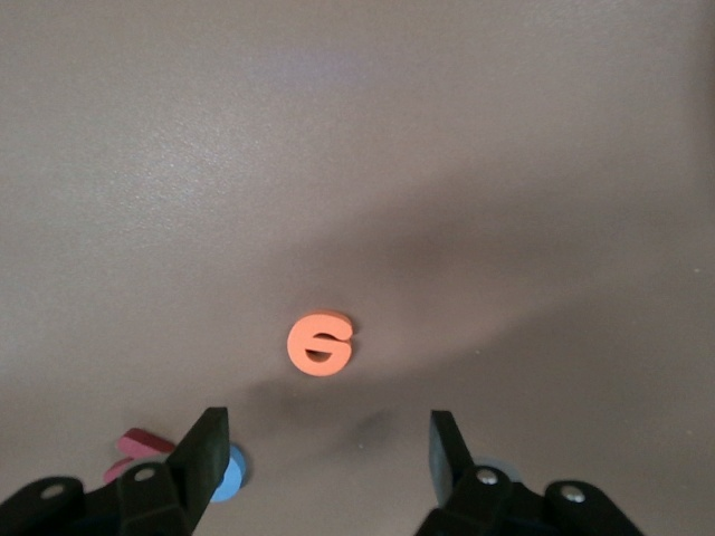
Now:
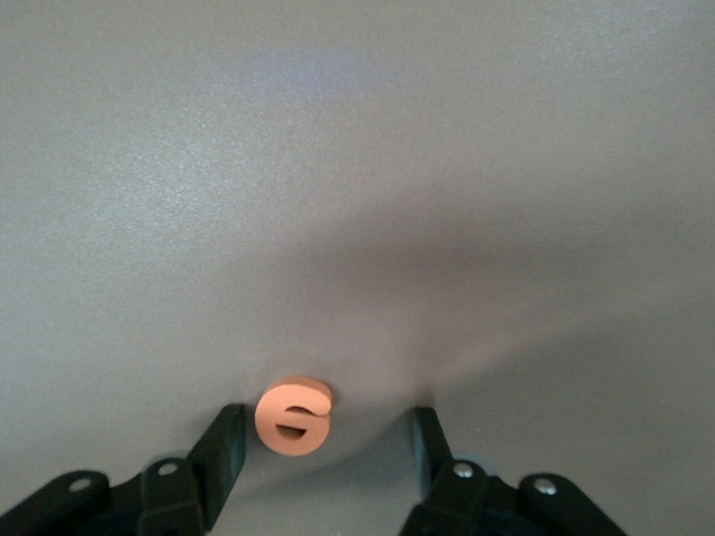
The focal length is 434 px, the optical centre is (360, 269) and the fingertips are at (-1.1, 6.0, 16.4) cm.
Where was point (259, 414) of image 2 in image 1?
[291, 341]
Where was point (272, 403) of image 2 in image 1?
[301, 331]
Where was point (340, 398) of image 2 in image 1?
[359, 327]
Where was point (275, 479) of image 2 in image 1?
[305, 398]
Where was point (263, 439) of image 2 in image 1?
[294, 362]
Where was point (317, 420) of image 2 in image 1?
[340, 344]
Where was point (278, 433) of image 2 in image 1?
[307, 357]
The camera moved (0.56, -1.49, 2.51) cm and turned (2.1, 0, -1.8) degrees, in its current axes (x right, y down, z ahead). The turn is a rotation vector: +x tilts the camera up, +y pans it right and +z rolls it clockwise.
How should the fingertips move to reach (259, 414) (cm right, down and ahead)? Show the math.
In image 1: (291, 341)
Lens distortion: small
Corrected for the turn = (291, 341) rotated by (-2.1, 0, 1.8) degrees = (288, 355)
Parallax in y = 355 − 414 = -59 px
Pixels from centre = 355 − 269 = 86 px
Depth = (focal length × move down − pixels from centre × move ahead) / parallax = (434 × (-1.49) − 86 × 2.51) / (-59) = (-646.66 − 215.86) / (-59) = -862.52 / (-59) = 14.6 cm
Right of the camera = (x − centre x) × depth / focal length = (259 − 360) × 14.6 / 434 = -3.4 cm
Down from the camera = (y − centre y) × depth / focal length = (414 − 269) × 14.6 / 434 = 4.9 cm
Offset = (right, down, depth) − fingertips = (-3.4, 4.9, 14.6) − (-1.1, 6.0, 16.4) = (-2.3, -1.1, -1.8) cm
Would closing now pinch that exact spot? maybe
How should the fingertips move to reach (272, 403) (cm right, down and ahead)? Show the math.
In image 1: (301, 331)
Lens distortion: small
Corrected for the turn = (301, 331) rotated by (-2.1, 0, 1.8) degrees = (298, 345)
Parallax in y = 345 − 403 = -58 px
Pixels from centre = 345 − 269 = 76 px
Depth = (focal length × move down − pixels from centre × move ahead) / parallax = (434 × (-1.49) − 76 × 2.51) / (-58) = (-646.66 − 190.76) / (-58) = -837.42 / (-58) = 14.4 cm
Right of the camera = (x − centre x) × depth / focal length = (272 − 360) × 14.4 / 434 = -2.9 cm
Down from the camera = (y − centre y) × depth / focal length = (403 − 269) × 14.4 / 434 = 4.4 cm
Offset = (right, down, depth) − fingertips = (-2.9, 4.4, 14.4) − (-1.1, 6.0, 16.4) = (-1.8, -1.6, -2.0) cm
Would closing now pinch that exact spot? maybe
